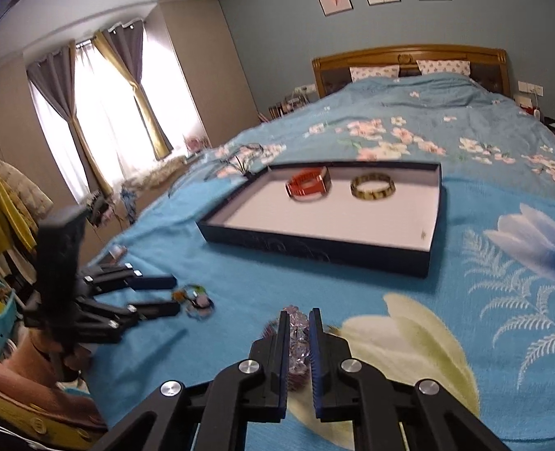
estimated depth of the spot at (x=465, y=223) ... 0.22 m
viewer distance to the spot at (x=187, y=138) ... 2.64 m
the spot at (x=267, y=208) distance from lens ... 0.38 m
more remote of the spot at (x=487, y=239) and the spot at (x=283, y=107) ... the spot at (x=283, y=107)
